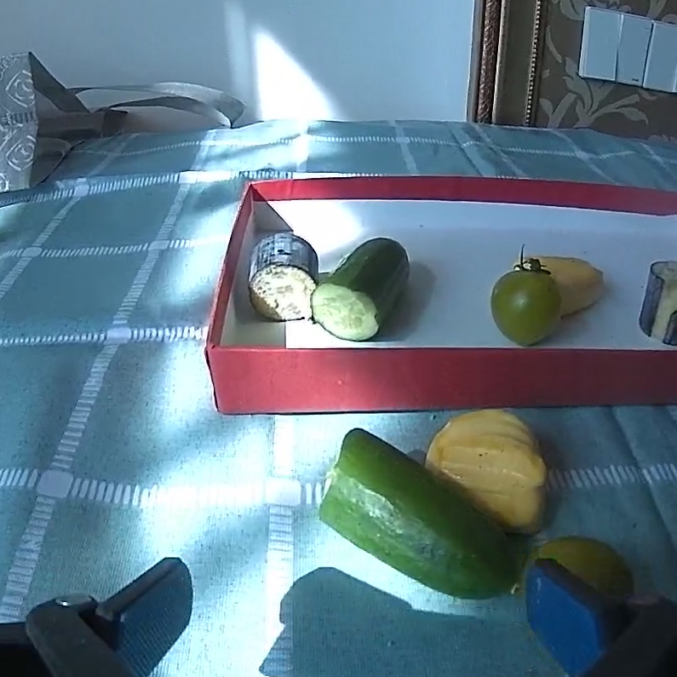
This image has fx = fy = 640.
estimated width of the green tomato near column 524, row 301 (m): 0.034
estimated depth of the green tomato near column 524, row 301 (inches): 11.1
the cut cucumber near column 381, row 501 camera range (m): 0.194
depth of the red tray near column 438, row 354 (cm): 24.3
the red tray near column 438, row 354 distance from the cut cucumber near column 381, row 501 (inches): 2.9
